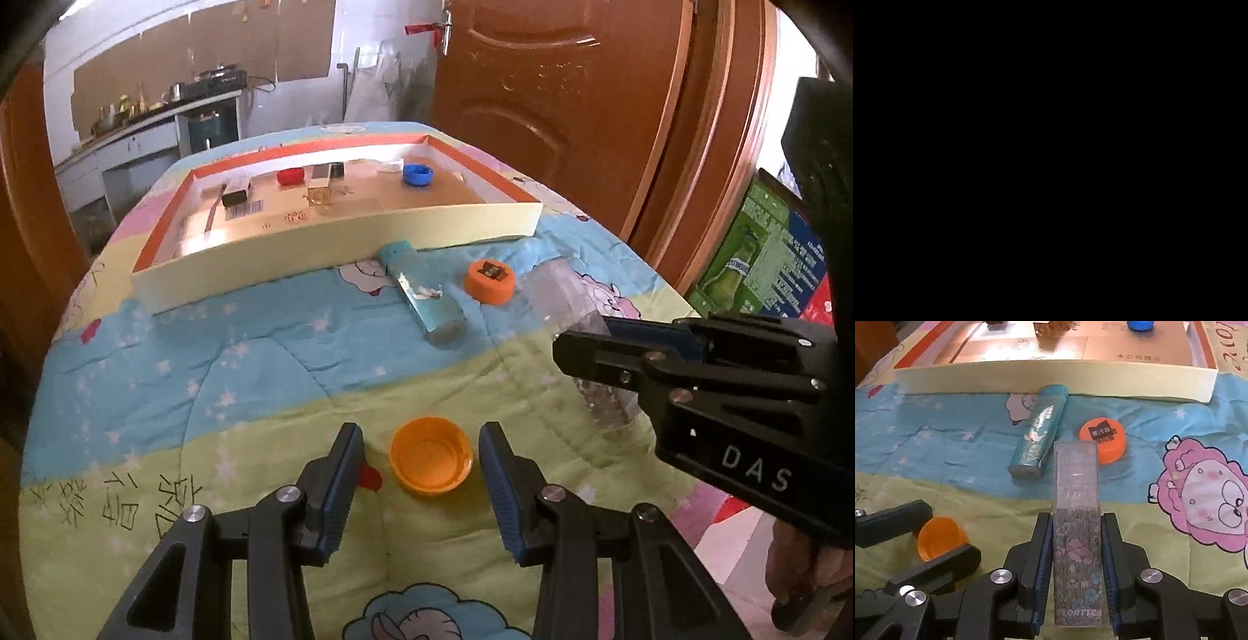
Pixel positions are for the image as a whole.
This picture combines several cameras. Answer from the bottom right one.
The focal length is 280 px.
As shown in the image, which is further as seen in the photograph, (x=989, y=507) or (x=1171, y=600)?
(x=989, y=507)

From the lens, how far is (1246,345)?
0.233 m

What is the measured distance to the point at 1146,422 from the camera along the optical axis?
0.187m

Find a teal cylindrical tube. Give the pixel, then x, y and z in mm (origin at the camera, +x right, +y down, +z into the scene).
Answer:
[1038, 432], at (-9, -32, 188)

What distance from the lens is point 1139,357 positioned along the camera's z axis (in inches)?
9.19

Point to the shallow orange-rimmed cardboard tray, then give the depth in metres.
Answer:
(1130, 379), 0.193 metres

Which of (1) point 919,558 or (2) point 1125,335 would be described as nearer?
(1) point 919,558

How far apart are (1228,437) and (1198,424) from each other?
24 millimetres

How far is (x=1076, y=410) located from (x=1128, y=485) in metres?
0.075

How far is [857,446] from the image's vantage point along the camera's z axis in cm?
23.4

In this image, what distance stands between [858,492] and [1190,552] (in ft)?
0.806

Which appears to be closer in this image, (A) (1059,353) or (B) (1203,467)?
(B) (1203,467)

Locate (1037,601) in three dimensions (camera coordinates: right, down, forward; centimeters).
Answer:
(-0.5, 3.6, 7.9)

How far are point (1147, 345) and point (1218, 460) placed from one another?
0.468 feet

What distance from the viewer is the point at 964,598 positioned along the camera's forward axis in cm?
7.5

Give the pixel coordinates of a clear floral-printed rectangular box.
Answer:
(1077, 523)

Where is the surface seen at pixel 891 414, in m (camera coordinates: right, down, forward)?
(-0.165, -0.062, 0.252)

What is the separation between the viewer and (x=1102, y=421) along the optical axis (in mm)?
181

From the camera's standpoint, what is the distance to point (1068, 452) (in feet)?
0.405

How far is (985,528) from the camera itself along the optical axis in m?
0.167

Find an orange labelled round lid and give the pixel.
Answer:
(1102, 440)
